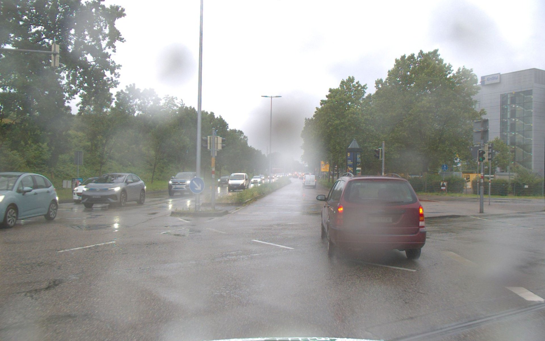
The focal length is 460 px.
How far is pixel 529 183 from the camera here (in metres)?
41.0

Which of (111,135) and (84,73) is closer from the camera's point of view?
(84,73)

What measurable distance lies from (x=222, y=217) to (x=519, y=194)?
102 ft

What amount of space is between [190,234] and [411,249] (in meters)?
11.5

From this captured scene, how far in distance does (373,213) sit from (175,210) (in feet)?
36.8

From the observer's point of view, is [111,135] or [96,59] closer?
[96,59]

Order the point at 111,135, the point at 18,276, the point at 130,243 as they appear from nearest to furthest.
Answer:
1. the point at 18,276
2. the point at 130,243
3. the point at 111,135

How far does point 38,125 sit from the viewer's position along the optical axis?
27157 mm

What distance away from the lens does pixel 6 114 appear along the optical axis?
83.5 feet

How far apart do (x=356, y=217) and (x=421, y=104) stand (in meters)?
46.6

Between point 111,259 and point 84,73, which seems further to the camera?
point 84,73

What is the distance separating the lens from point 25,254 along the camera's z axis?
27.7 ft

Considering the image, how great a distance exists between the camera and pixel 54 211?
15056mm

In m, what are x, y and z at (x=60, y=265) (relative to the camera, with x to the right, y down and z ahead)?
(-3.53, 1.52, 7.47)

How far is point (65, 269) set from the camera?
7.16 metres

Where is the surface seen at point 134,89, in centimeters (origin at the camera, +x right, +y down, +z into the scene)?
(-2030, -1063, 6527)

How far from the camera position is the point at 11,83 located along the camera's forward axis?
2529 cm

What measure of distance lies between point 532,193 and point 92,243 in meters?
41.1

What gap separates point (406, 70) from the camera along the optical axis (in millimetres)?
53321

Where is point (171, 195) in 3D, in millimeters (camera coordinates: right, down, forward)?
(-3952, 978, 17164)

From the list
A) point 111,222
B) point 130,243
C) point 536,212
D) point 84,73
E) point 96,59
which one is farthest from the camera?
point 84,73

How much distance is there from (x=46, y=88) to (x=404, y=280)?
27.4 meters

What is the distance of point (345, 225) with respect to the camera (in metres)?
7.45
